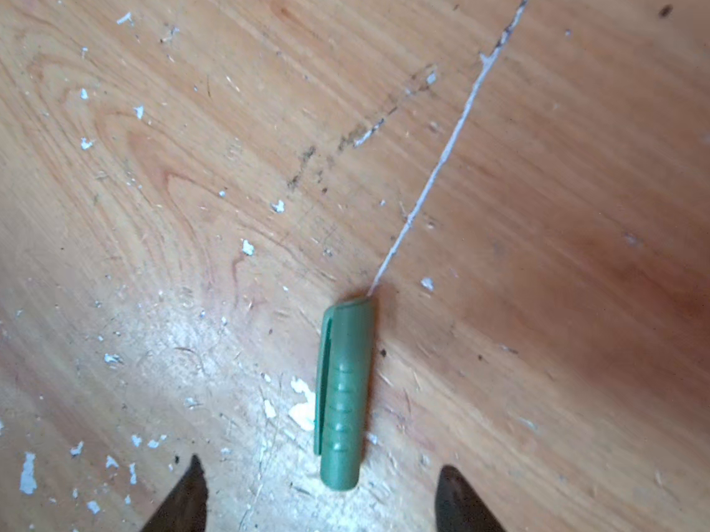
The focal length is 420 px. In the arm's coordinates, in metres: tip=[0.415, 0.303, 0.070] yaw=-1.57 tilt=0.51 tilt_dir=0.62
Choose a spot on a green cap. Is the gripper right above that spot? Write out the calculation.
Green cap: at (348, 323)
Spot straight below the gripper: (353, 417)
Error right in the picture ≈ -0.002 m
Error up in the picture ≈ 0.027 m
Picture right, in the arm's axes = (cos(yaw), sin(yaw)) = (cos(-1.57), sin(-1.57)) = (0.001, -1.000)
Picture up, in the arm's axes = (-sin(yaw), cos(yaw)) = (1.000, 0.001)
Move = error right · picture right + error up · picture up = -0.002 · (0.001, -1.000) + 0.027 · (1.000, 0.001) = (0.027, 0.002) m
New position = tip + move = (0.415, 0.303) + (0.027, 0.002) = (0.442, 0.305) m
Length of the move = √(0.027² + 0.002²) = 0.027 m
Lined up (within 0.02 m)? 0.027 ≥ 0.02, so no
